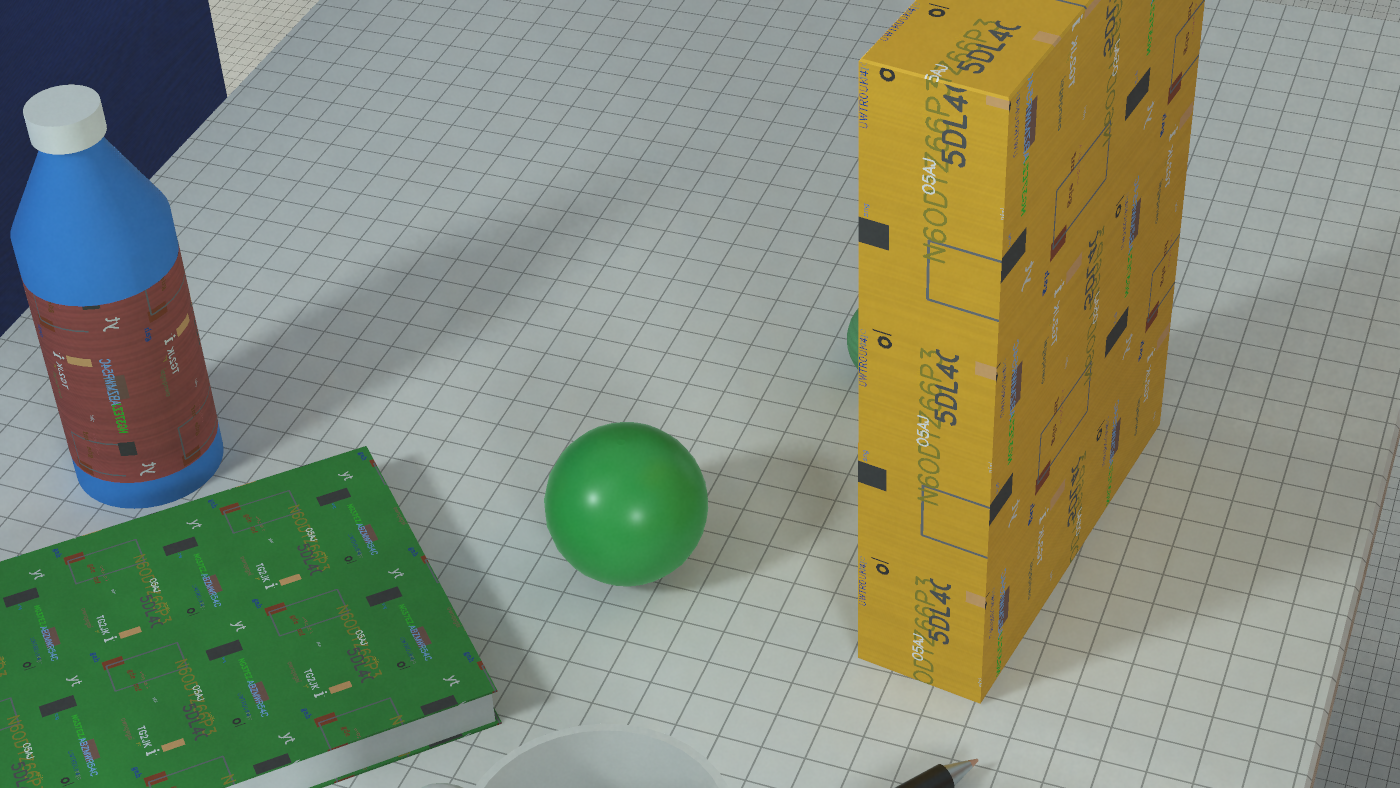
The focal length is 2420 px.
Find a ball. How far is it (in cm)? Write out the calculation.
Pixel: (626, 504)
Edge pixels: (568, 446), (683, 561)
Apparent size = √((683 − 568)² + (561 − 446)²) = 163 px
Physical size ≈ 6.5 cm
Depth = focal length × physical size ÷ apparent size = 2420 × 6.5 ÷ 163 = 96.5 cm
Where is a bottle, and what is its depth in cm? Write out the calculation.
Pixel: (112, 311)
Edge pixels: (32, 316), (185, 275)
Apparent size = √((185 − 32)² + (316 − 275)²) = 158 px
Physical size ≈ 6.3 cm
Depth = focal length × physical size ÷ apparent size = 2420 × 6.3 ÷ 158 = 96.5 cm
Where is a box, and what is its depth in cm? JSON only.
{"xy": [1008, 305], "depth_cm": 82.1}
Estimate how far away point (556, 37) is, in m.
1.327
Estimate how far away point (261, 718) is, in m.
0.923
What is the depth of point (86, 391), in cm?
100.5
